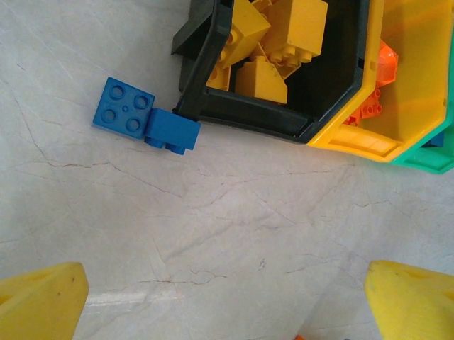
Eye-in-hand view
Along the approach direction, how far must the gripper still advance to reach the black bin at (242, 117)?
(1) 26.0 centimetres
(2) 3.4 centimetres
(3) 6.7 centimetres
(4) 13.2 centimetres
4
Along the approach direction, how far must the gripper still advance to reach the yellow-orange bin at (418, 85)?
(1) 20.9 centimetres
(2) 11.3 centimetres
1
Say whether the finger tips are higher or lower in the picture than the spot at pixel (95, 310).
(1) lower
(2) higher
2
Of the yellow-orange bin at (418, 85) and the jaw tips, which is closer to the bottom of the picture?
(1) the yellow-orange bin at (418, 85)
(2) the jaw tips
2
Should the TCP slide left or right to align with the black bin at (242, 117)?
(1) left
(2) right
2
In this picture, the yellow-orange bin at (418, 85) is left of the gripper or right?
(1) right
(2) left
1
